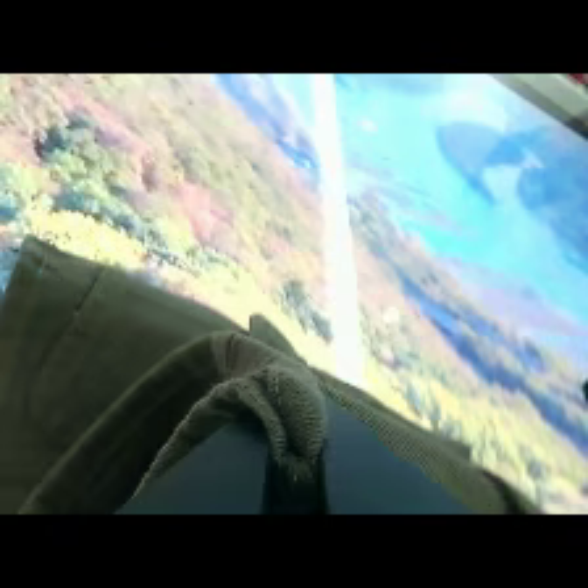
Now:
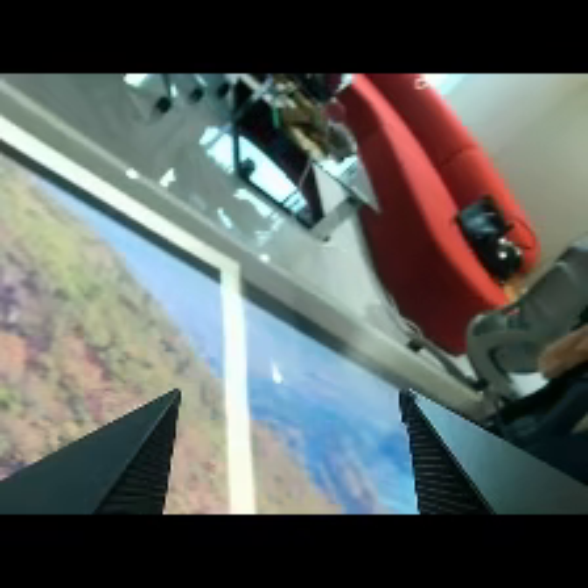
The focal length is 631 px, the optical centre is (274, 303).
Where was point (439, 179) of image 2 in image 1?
out of view
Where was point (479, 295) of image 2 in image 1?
out of view
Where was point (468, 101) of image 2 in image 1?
out of view
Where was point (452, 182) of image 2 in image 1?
out of view
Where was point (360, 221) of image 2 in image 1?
out of view
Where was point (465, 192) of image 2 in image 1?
out of view
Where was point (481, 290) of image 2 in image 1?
out of view
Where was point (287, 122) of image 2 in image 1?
out of view
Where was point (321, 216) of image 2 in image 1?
out of view
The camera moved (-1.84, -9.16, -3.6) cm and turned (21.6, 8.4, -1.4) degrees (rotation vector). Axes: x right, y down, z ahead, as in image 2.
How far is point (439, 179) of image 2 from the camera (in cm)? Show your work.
Match in image 1: out of view, so can't triangulate
Estimated depth ≈ 520.0 cm
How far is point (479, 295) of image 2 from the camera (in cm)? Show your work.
Match in image 1: out of view, so can't triangulate
Estimated depth ≈ 399.4 cm
